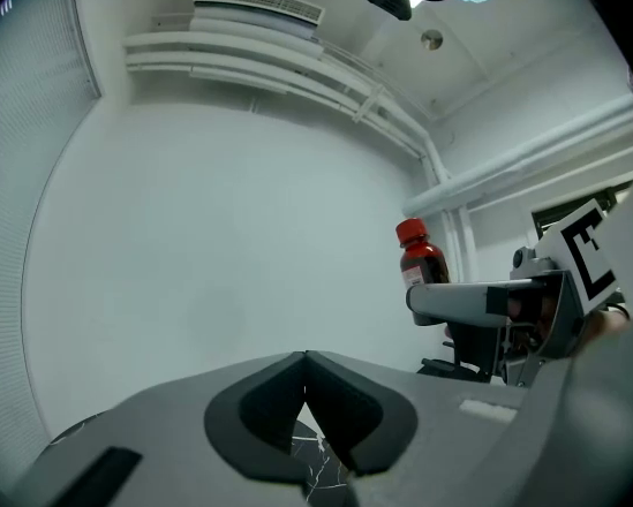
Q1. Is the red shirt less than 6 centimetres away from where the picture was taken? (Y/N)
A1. I can't see the red shirt here.

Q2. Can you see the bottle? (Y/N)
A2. Y

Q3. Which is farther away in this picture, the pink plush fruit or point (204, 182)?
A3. This image doesn't seem to have a pink plush fruit in it.

